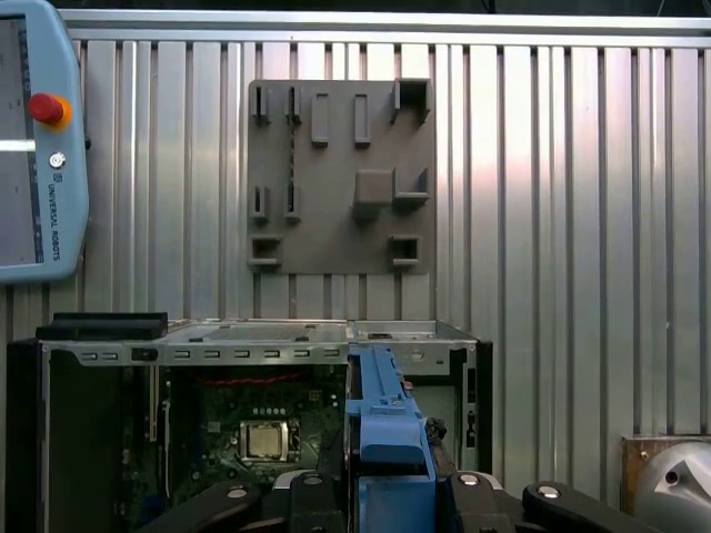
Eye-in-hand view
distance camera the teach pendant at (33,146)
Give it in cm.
45.4 centimetres
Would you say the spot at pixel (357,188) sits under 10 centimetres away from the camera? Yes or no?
no
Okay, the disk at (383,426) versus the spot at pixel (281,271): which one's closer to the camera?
the disk at (383,426)
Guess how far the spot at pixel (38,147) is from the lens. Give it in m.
0.450 metres
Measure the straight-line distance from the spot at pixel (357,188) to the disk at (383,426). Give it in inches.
10.0 inches
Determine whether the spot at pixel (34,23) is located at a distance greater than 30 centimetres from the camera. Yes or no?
yes
